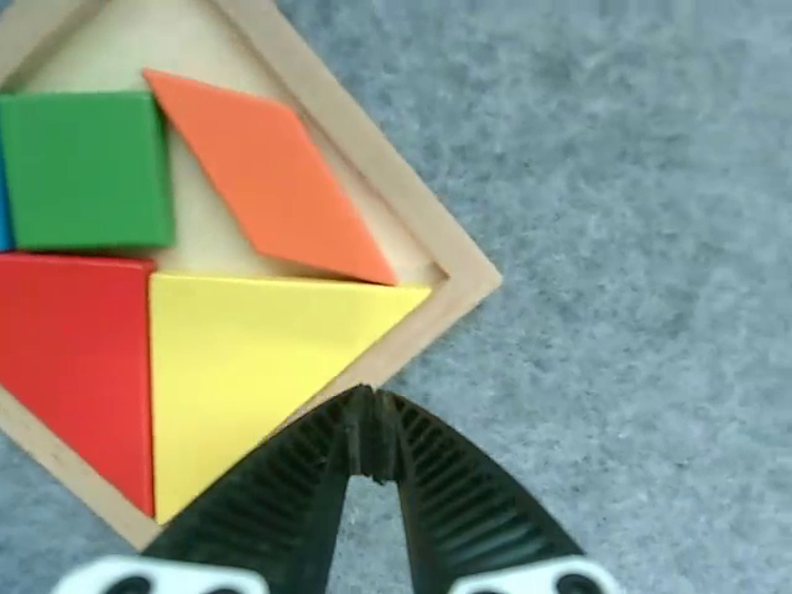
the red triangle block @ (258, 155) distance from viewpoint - 13.0 cm.
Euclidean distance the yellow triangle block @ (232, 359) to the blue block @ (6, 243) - 5.9 cm.
